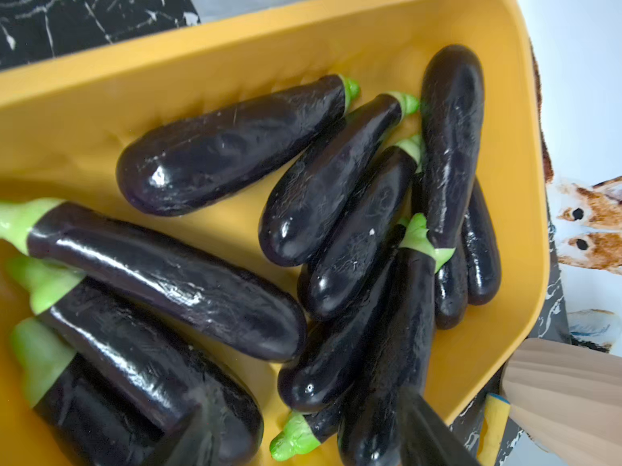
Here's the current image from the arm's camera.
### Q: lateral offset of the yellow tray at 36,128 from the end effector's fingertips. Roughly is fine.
Probably 10 cm left.

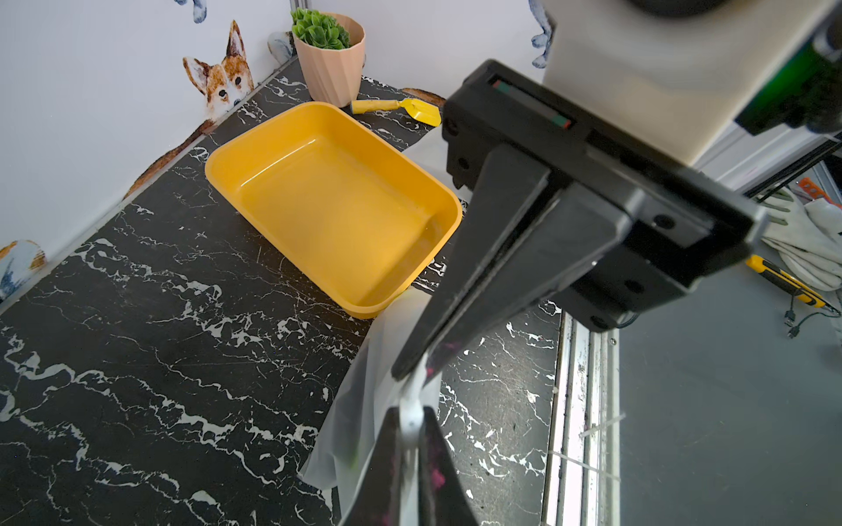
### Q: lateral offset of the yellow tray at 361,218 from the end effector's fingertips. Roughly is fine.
Probably 9 cm left.

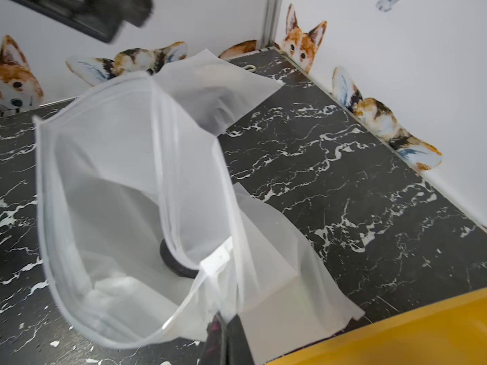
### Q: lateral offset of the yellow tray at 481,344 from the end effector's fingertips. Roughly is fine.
Probably 30 cm right.

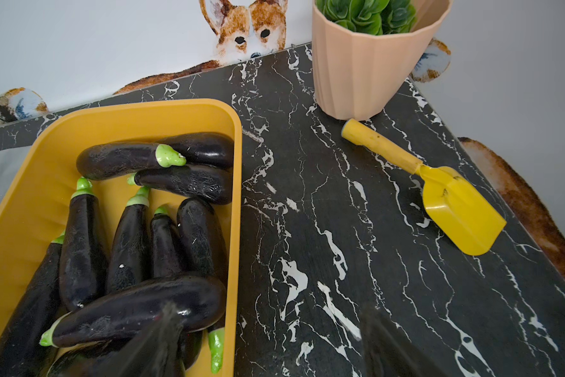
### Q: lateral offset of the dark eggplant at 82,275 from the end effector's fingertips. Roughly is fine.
Probably 19 cm left.

